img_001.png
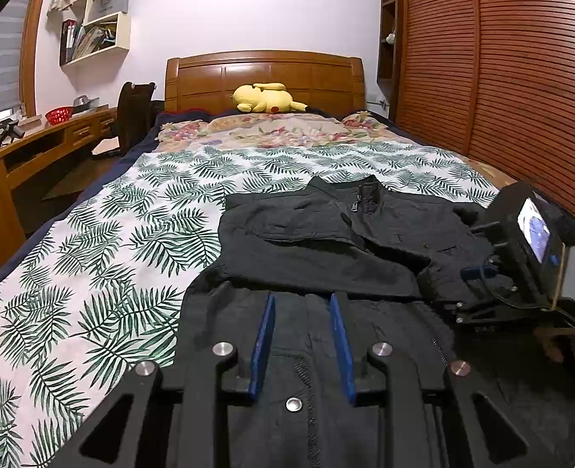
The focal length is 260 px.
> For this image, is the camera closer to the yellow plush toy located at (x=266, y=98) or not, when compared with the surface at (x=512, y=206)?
nope
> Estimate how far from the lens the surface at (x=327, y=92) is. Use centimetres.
~167.2 cm
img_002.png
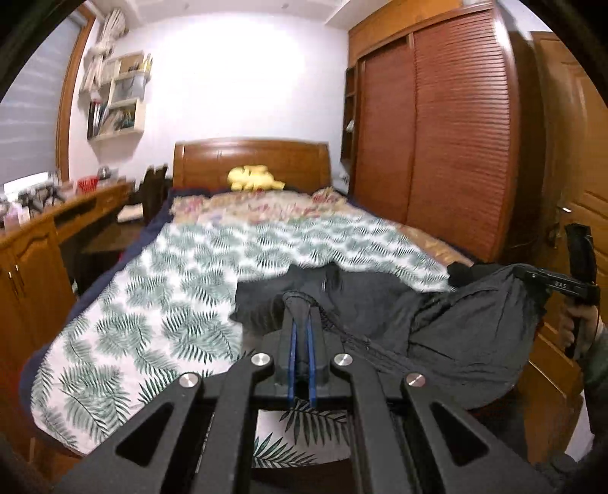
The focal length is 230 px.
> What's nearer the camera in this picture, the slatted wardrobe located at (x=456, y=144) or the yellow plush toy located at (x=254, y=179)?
the slatted wardrobe
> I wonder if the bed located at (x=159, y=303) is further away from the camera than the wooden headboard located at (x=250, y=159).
nope
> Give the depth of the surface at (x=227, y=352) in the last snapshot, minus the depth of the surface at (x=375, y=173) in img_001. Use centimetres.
-30.0 cm
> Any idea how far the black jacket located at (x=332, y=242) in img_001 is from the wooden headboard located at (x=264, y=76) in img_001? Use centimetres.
~163.1 cm
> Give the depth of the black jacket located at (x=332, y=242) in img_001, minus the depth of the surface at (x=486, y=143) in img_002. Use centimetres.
-35.5 cm
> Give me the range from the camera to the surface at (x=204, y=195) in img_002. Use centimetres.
~168.7 cm
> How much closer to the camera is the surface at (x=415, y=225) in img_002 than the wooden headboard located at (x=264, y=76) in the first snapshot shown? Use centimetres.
27.5 cm
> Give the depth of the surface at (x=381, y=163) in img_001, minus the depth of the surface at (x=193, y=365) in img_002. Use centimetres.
42.7 cm
